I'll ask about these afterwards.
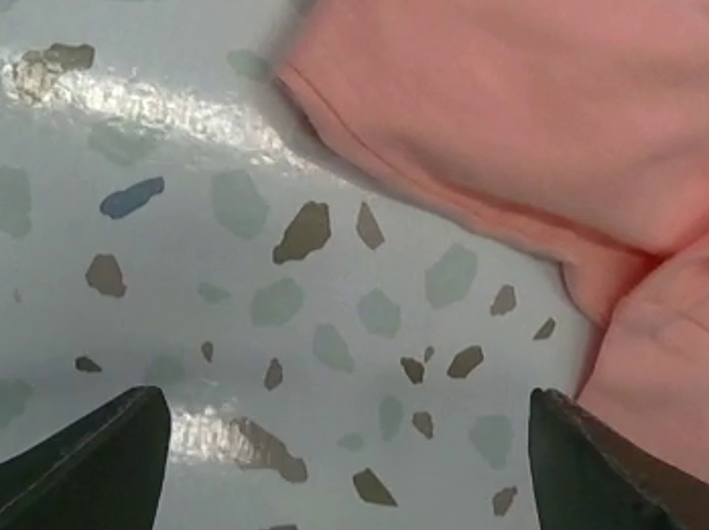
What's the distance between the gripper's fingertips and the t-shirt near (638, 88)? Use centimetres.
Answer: Roughly 12.2 cm
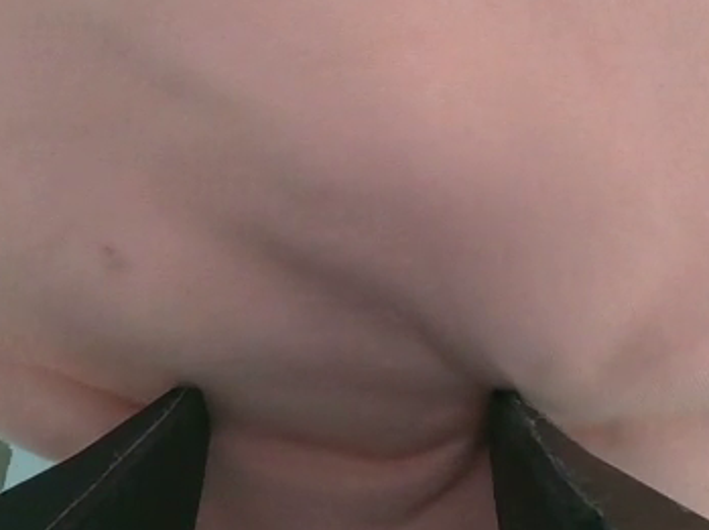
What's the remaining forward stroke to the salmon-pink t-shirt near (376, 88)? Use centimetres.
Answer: Roughly 3.6 cm
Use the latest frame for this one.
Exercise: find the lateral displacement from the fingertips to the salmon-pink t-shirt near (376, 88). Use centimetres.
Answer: Right by 0.6 cm
